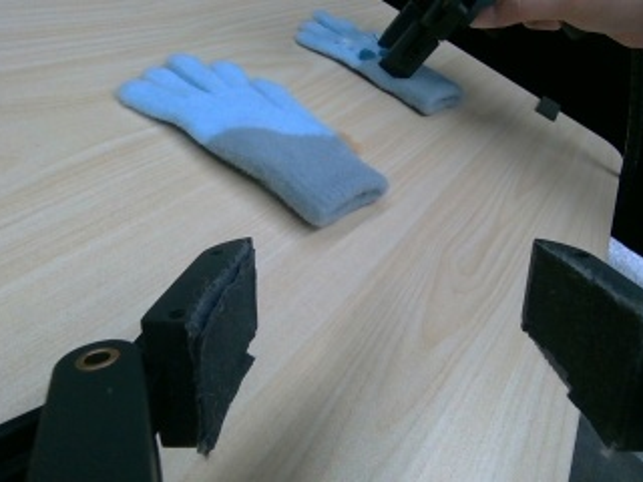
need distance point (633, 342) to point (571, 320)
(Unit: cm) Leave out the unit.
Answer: 1.6
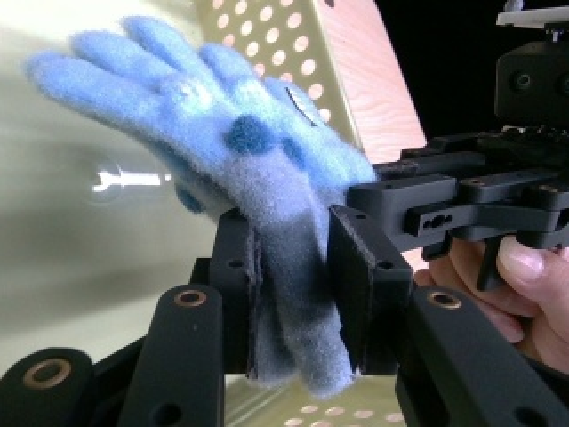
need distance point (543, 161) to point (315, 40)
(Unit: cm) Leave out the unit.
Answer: 12.8
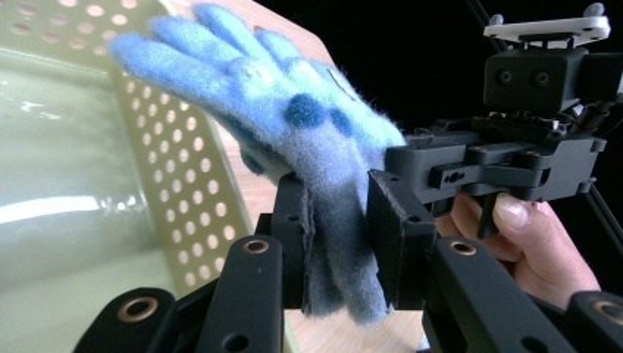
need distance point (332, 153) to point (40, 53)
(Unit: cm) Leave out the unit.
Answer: 24.4
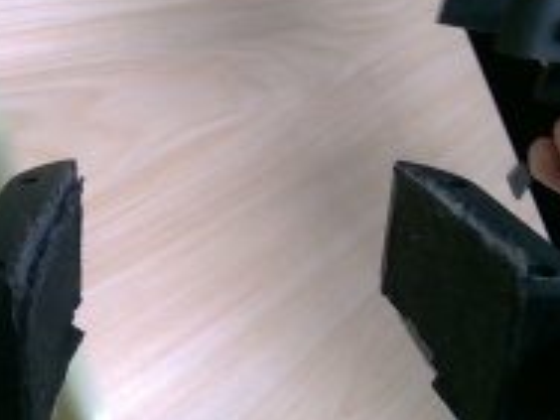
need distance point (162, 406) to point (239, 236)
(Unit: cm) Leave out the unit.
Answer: 8.9
